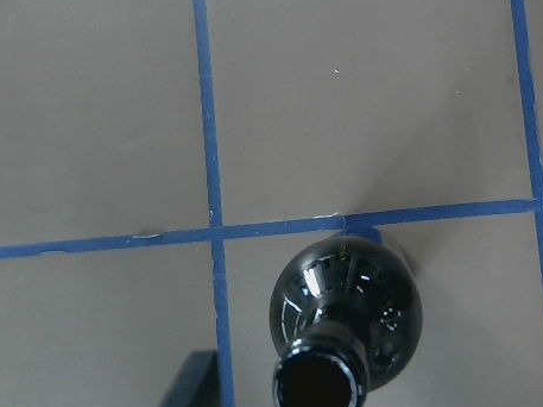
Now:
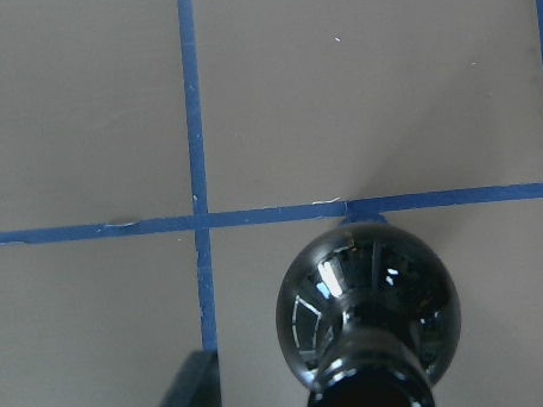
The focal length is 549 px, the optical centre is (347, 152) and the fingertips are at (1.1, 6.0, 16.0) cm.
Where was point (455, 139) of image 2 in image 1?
[441, 160]
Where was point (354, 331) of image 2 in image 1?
[320, 323]
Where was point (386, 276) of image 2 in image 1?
[359, 281]
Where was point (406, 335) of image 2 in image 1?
[365, 330]
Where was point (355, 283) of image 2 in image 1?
[332, 286]
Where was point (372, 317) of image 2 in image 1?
[339, 314]
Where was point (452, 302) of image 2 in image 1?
[414, 305]
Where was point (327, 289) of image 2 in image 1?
[309, 291]
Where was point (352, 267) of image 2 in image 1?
[331, 273]
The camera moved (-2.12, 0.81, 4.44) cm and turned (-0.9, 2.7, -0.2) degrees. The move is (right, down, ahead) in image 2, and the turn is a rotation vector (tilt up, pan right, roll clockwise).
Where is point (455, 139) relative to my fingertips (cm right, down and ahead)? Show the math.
Match in image 1: (441, 160)
Lens distortion: small
Without the rotation = (441, 160) rotated by (0.9, -2.7, 0.2) degrees = (415, 152)
Disparity in x = 415 - 455 = -40 px
Pixels from centre = 415 - 347 = 68 px
Depth = (focal length * move right - pixels from centre * move ahead) / disparity = (549 * (-2.12) - 68 * 4.44) / (-40) = (-1163.88 - 301.92) / (-40) = -1465.8 / (-40) = 36.6 cm
Right of the camera = (x - centre x) * depth / focal length = (455 - 347) * 36.6 / 549 = 7.2 cm
Down from the camera = (y - centre y) * depth / focal length = (139 - 152) * 36.6 / 549 = -0.9 cm
From the fingertips = (right, down, depth) - fingertips = (7.2, -0.9, 36.6) - (1.1, 6.0, 16.0) = (6.1, -6.9, 20.6) cm
Between the fingers? no
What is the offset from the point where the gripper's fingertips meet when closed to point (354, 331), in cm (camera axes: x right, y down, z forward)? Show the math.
Match in image 1: (320, 323)
Lens distortion: small
Without the rotation = (320, 323) rotated by (0.9, -2.7, 0.2) degrees = (294, 314)
Disparity in x = 294 - 354 = -60 px
Pixels from centre = 294 - 347 = -53 px
Depth = (focal length * move right - pixels from centre * move ahead) / disparity = (549 * (-2.12) - (-53) * 4.44) / (-60) = (-1163.88 - (-235.32)) / (-60) = -928.56 / (-60) = 15.5 cm
Right of the camera = (x - centre x) * depth / focal length = (354 - 347) * 15.5 / 549 = 0.2 cm
Down from the camera = (y - centre y) * depth / focal length = (331 - 152) * 15.5 / 549 = 5.1 cm
From the fingertips = (right, down, depth) - fingertips = (0.2, 5.1, 15.5) - (1.1, 6.0, 16.0) = (-0.9, -0.9, -0.5) cm
Between the fingers? maybe
